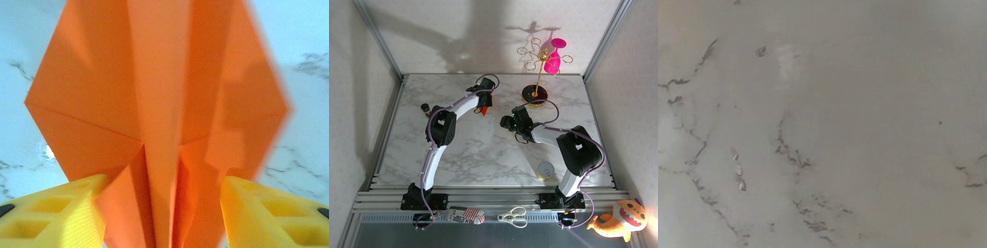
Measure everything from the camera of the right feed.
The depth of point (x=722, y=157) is 6.3in.
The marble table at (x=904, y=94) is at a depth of 5.4in.
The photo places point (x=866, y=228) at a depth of 5.3in.
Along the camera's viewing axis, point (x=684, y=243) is 6.4in out.
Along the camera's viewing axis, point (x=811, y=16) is 6.1in out.
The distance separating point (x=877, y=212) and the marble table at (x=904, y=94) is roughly 1.3in.
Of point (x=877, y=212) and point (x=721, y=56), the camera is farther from point (x=721, y=56).
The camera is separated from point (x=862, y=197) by 5.4in.
